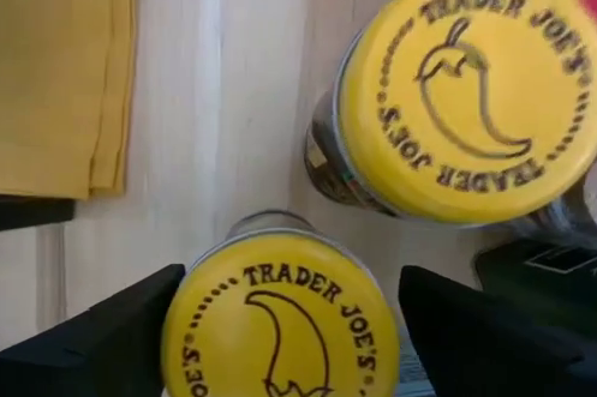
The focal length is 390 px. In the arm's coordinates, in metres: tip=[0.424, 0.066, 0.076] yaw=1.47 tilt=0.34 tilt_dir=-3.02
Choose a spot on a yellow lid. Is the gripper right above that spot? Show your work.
Yellow lid: at (279, 355)
Going straight down, the gripper lands at: (286, 288)
Gap right in the picture ≈ -0.001 m
Gap up in the picture ≈ -0.007 m
Picture right, in the arm's axes = (cos(yaw), sin(yaw)) = (cos(1.47), sin(1.47)) = (0.101, 0.995)
Picture up, in the arm's axes = (-sin(yaw), cos(yaw)) = (-0.995, 0.101)
Move = gap right · picture right + gap up · picture up = -0.001 · (0.101, 0.995) + (-0.007) · (-0.995, 0.101) = (0.007, -0.002) m
Goal = tip + move = (0.424, 0.066) + (0.007, -0.002) = (0.431, 0.064) m
Distance to move = √(0.007² + (-0.002)²) = 0.007 m
Lined up (within 0.02 m)? 0.007 < 0.02, so yes
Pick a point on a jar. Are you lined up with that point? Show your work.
Jar: at (584, 221)
Going straight down, the gripper lands at: (286, 288)
Gap right in the picture ≈ 0.095 m
Gap up in the picture ≈ 0.018 m
Picture right, in the arm's axes = (cos(yaw), sin(yaw)) = (cos(1.47), sin(1.47)) = (0.101, 0.995)
Picture up, in the arm's axes = (-sin(yaw), cos(yaw)) = (-0.995, 0.101)
Move = gap right · picture right + gap up · picture up = 0.095 · (0.101, 0.995) + 0.018 · (-0.995, 0.101) = (-0.008, 0.096) m
Goal = tip + move = (0.424, 0.066) + (-0.008, 0.096) = (0.416, 0.162) m
Distance to move = √((-0.008)² + 0.096²) = 0.096 m
Lined up (within 0.02 m)? 0.096 ≥ 0.02, so no
